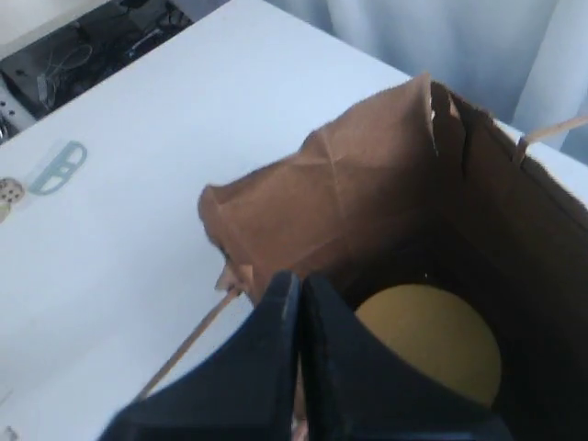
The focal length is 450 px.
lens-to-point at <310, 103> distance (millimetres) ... 656
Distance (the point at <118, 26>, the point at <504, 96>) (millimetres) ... 2534
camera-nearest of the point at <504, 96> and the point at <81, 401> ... point at <81, 401>
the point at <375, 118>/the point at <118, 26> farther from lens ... point at <118, 26>
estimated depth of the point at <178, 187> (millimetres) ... 614
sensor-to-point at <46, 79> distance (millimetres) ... 2512
